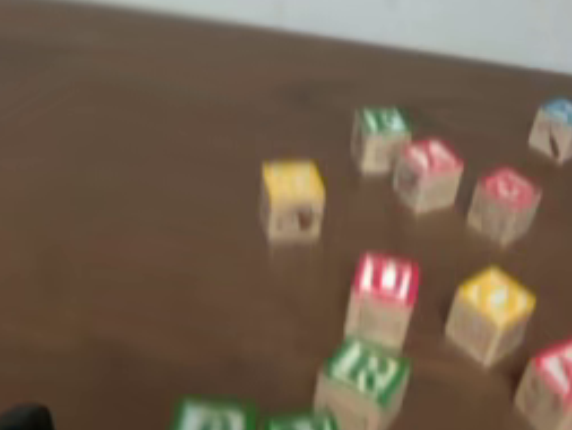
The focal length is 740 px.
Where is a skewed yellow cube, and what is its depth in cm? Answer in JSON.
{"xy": [295, 193], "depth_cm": 39.7}
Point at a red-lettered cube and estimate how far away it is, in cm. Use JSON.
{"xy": [566, 390], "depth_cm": 31.8}
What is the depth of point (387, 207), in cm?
45.1
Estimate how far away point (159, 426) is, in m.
0.306
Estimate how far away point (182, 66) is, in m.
0.545
